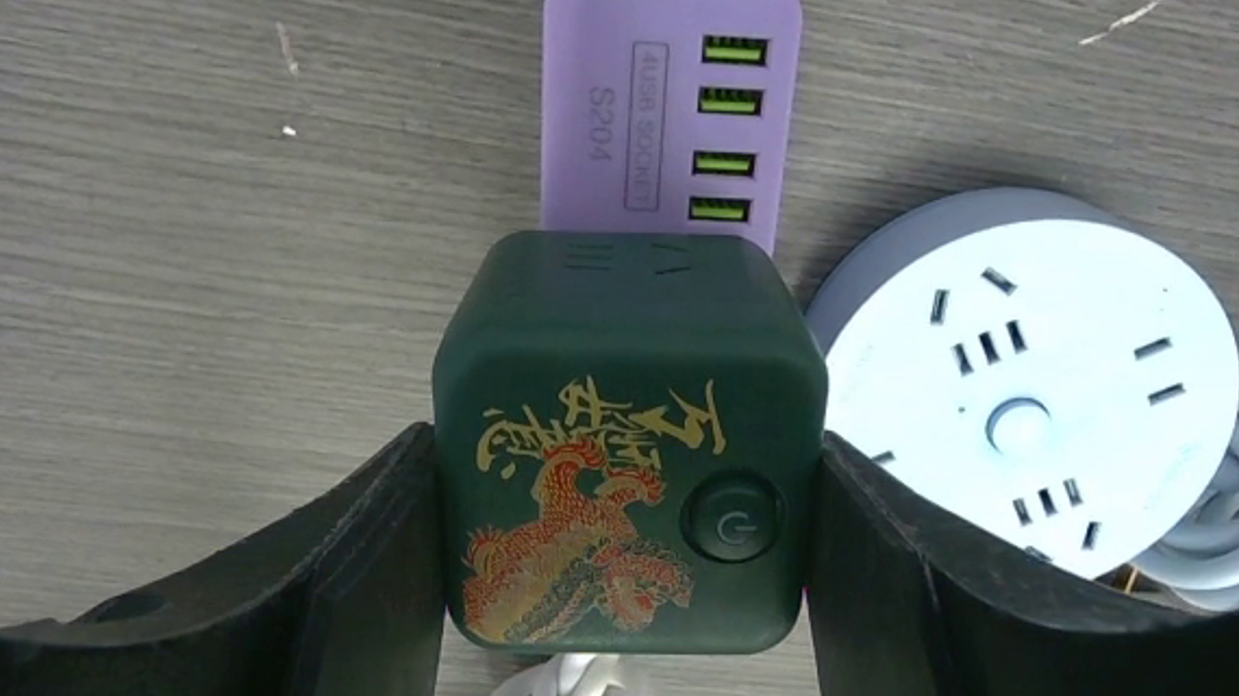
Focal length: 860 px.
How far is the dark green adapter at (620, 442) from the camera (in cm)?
11.9
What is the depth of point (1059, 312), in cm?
18.6
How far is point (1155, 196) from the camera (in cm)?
20.8
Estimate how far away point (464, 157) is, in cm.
19.5
